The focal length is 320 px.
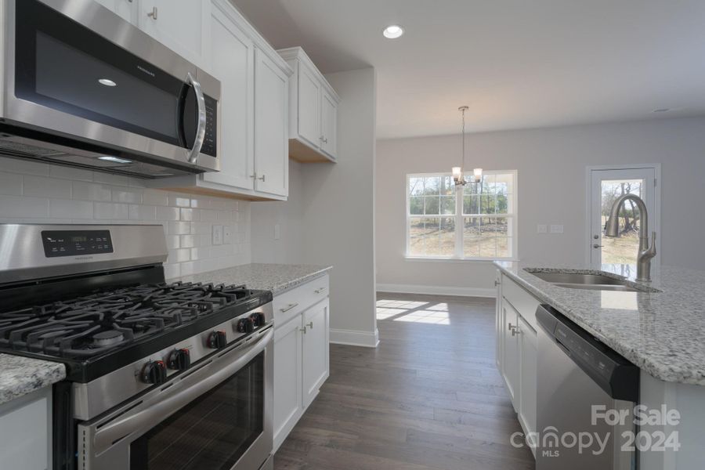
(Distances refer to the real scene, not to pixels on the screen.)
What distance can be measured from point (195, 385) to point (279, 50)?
231cm

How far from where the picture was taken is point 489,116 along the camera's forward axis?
184 inches

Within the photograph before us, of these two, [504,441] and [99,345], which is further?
[504,441]

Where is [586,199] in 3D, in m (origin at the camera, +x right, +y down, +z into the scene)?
(3.67, -0.56, 5.10)

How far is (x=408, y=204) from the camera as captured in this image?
5.90 m

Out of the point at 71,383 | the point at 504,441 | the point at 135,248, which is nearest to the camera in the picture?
the point at 71,383

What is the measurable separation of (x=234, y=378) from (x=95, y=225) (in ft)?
2.71

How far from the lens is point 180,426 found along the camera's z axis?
3.17 feet

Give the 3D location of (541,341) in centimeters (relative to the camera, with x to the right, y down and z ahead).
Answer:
(74, 42, 127)

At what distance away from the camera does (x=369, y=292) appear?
3289mm

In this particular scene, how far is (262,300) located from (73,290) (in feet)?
2.20

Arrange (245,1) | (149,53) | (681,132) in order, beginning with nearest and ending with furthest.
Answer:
1. (149,53)
2. (245,1)
3. (681,132)

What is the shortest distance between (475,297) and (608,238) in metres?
2.19

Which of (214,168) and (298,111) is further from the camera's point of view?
(298,111)

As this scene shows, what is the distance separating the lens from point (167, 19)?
127 cm

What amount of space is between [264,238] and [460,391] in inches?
74.9

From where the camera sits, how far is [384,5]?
236 centimetres

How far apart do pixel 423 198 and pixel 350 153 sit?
2885 mm

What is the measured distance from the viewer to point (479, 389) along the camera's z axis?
2.40 meters

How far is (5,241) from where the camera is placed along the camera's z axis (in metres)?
1.00

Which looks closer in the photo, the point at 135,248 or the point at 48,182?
the point at 48,182

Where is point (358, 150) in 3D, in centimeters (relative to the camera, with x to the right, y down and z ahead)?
(6, -86, 329)

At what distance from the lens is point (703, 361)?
66cm
